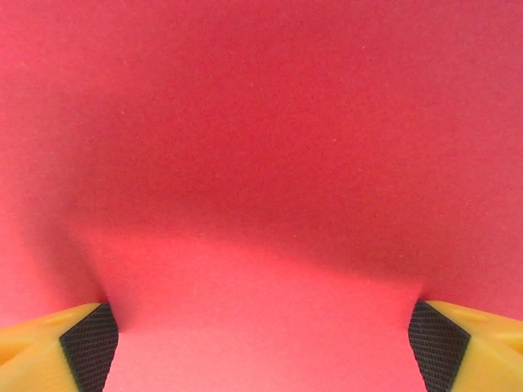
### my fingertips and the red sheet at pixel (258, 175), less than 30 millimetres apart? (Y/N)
N

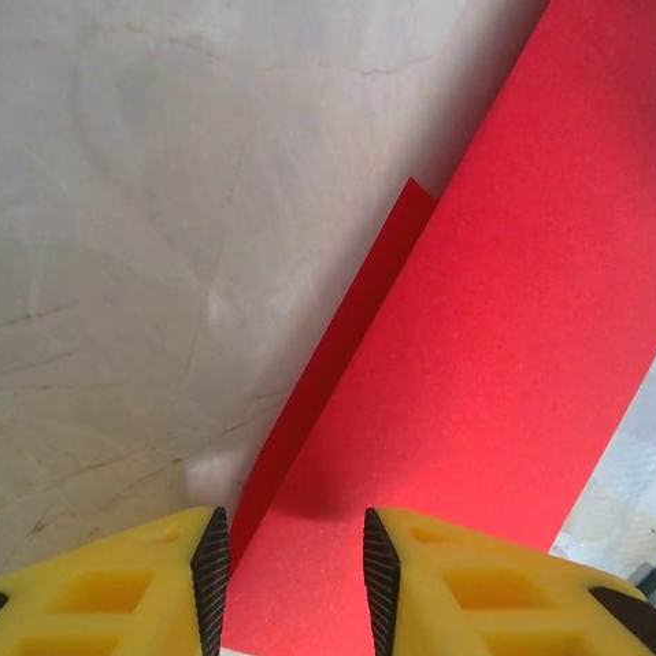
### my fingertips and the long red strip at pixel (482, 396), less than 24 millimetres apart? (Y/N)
N

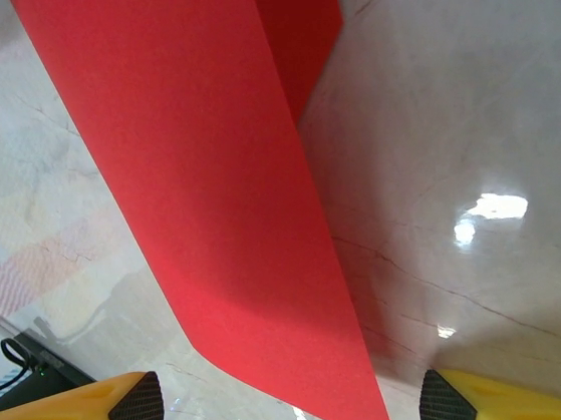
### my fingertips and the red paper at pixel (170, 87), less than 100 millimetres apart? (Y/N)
Y

